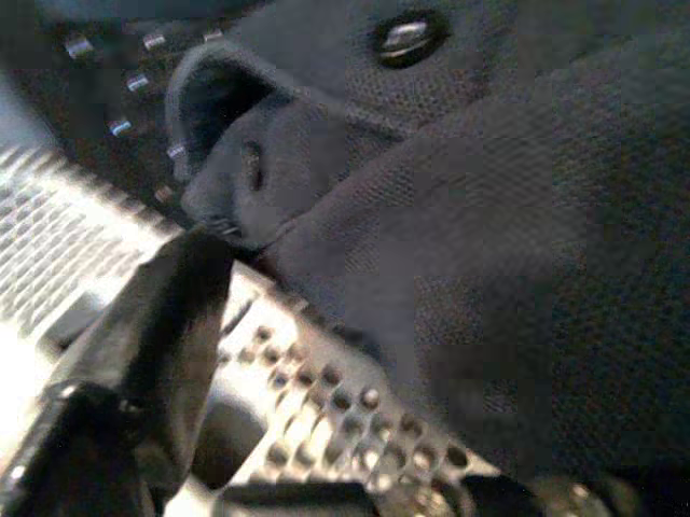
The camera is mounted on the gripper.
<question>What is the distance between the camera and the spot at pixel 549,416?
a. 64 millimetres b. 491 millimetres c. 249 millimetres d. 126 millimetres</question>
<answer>a</answer>
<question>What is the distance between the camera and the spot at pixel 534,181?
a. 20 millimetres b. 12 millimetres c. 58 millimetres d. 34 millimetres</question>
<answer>c</answer>
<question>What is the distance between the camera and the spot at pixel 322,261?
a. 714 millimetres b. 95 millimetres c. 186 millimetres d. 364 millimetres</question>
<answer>b</answer>
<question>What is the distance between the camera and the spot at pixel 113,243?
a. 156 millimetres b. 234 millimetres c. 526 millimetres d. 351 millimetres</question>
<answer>a</answer>
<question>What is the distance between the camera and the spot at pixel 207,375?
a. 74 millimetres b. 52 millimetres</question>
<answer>a</answer>
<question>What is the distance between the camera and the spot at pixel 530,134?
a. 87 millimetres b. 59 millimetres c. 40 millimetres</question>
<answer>b</answer>
